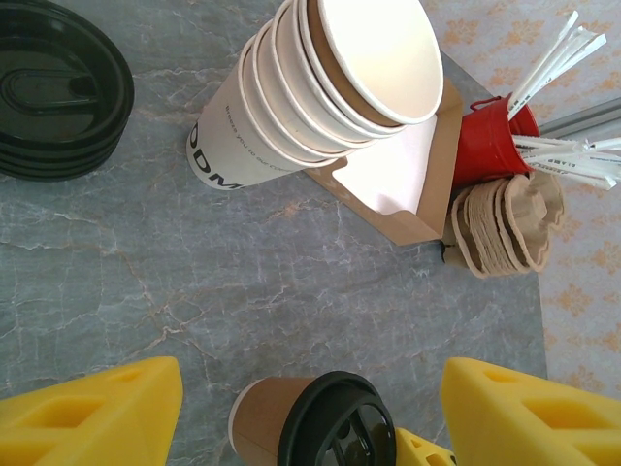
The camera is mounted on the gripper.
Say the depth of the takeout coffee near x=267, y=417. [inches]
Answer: 10 inches
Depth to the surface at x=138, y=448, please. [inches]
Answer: 3 inches
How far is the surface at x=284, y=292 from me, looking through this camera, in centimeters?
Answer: 34 centimeters
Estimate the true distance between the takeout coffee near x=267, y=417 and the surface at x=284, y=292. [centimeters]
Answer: 11 centimeters
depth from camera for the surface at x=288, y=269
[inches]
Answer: 13 inches
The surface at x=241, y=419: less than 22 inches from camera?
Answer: yes
